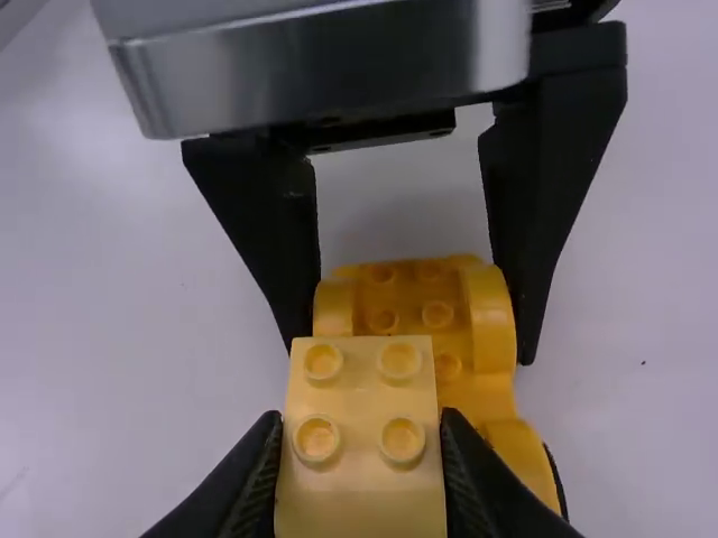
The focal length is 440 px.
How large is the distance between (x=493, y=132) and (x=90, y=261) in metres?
0.167

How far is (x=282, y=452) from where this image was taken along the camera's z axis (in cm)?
8.6

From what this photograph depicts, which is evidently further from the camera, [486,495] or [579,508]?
[579,508]

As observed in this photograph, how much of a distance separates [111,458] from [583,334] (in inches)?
6.30

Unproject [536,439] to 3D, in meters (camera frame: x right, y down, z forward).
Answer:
(0.042, 0.039, 0.103)

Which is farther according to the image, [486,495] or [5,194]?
[5,194]

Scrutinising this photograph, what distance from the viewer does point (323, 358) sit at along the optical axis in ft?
0.323

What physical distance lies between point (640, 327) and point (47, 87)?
340mm

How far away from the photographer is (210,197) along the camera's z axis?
0.105 m

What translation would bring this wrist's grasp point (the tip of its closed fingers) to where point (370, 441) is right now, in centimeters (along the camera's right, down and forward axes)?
(0.1, -0.2, -0.8)

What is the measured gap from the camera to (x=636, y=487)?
4.81 inches

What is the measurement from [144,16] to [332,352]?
70 millimetres

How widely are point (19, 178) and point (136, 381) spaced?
145mm

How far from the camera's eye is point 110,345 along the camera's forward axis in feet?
0.527

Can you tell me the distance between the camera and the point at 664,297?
156 mm

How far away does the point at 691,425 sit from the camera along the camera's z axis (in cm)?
13.1

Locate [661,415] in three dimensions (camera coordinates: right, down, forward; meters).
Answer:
(0.092, 0.043, 0.133)

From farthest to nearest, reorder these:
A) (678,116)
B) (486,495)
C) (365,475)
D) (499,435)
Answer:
1. (678,116)
2. (499,435)
3. (365,475)
4. (486,495)

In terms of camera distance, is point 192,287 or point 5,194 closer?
point 192,287

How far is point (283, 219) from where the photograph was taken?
10.9cm

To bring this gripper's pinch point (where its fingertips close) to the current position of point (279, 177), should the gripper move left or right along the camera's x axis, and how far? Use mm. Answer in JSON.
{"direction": "left", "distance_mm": 21}

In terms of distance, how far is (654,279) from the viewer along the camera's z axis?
0.161 meters

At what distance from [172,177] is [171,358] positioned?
9.8 centimetres

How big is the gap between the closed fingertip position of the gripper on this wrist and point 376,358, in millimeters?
17

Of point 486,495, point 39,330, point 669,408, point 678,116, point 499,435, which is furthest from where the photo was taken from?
point 678,116

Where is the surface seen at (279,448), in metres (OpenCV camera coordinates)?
(-0.016, 0.035, 0.088)

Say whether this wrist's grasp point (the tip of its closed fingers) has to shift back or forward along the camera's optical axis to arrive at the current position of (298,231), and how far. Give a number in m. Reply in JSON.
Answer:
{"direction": "forward", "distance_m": 0.026}
